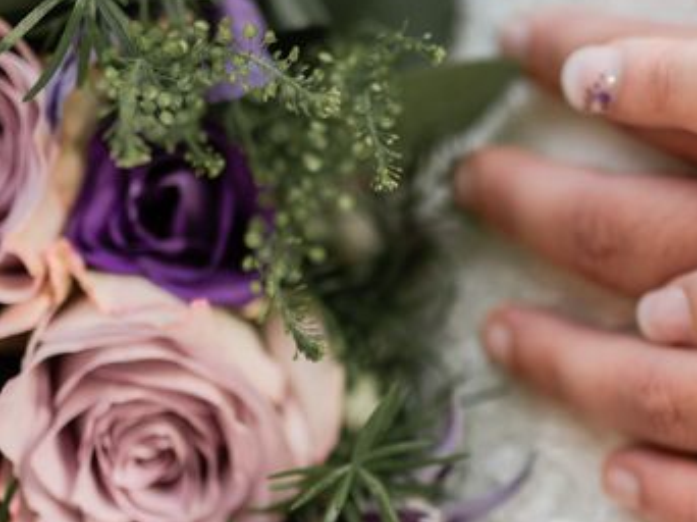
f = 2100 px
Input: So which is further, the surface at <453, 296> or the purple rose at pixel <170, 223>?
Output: the surface at <453, 296>
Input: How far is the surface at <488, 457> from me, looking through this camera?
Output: 46.8 centimeters
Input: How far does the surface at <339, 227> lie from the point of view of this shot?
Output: 47.0 centimeters
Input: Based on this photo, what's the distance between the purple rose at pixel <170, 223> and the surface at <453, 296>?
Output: 8.8 centimeters
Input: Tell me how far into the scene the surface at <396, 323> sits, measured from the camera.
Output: 47.2 centimeters
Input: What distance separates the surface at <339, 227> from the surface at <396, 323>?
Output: 2.5 centimeters
